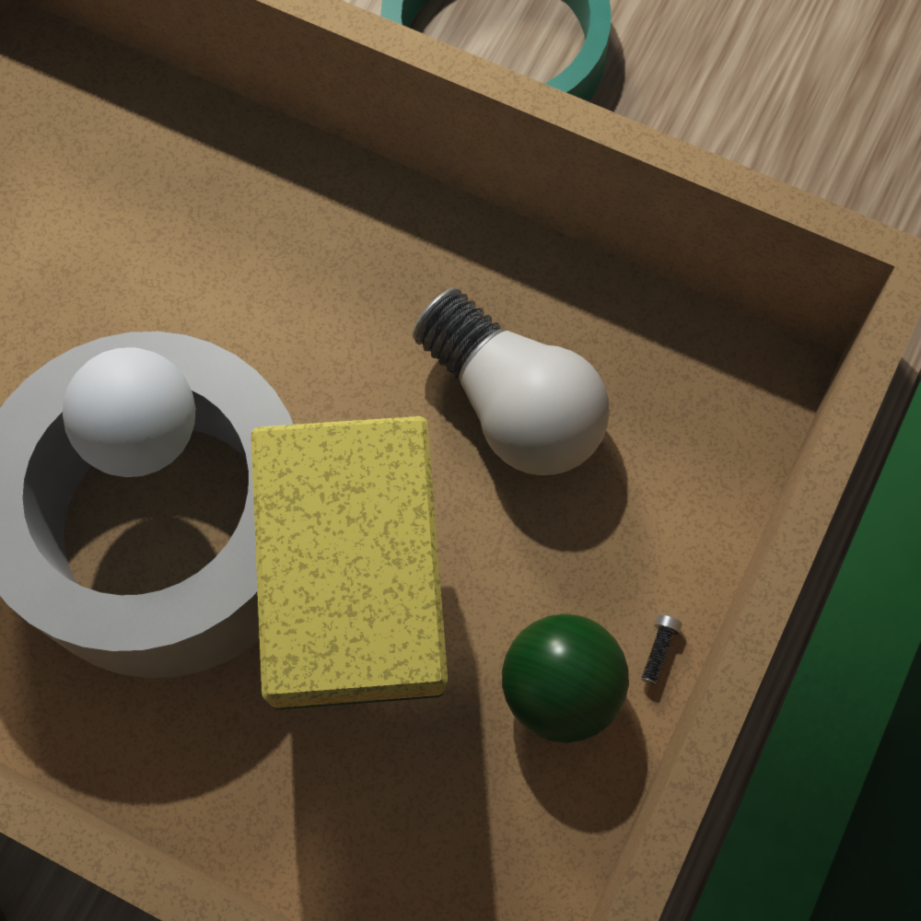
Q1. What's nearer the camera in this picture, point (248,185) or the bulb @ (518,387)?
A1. bulb @ (518,387)

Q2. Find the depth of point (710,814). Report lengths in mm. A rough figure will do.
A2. 474

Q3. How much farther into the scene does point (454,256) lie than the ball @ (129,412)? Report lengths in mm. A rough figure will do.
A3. 105

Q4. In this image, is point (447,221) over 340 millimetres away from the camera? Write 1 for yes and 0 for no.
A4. 1

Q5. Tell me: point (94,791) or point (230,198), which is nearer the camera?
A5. point (94,791)

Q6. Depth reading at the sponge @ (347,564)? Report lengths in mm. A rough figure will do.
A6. 423

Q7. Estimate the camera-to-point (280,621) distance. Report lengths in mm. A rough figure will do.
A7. 417

